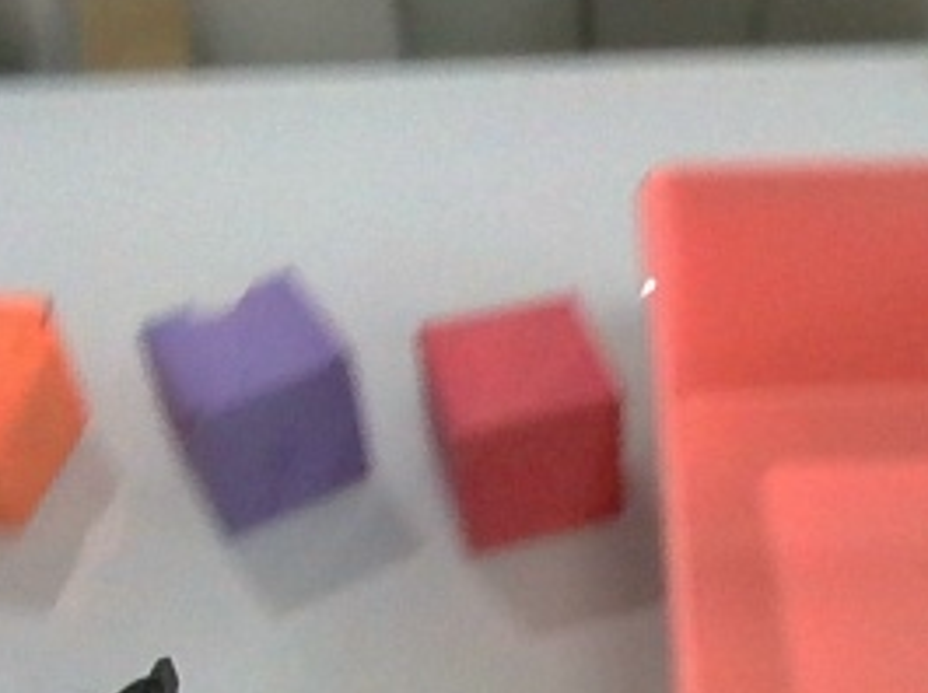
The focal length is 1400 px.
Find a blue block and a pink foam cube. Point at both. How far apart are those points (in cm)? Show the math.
Blue block: at (253, 376), depth ≈ 48.2 cm
Pink foam cube: at (527, 400), depth ≈ 46.9 cm
Gap across the image ≈ 9.5 cm
Depth gap = 48.2 - 46.9 = 1.3 cm
Straight-line distance = sqrt(gap across the image^2 + depth gap^2) = sqrt(9.5^2 + 1.3^2) = 9.6 cm
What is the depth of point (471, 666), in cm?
46.6
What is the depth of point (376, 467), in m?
0.536
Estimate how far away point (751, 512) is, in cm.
51.0
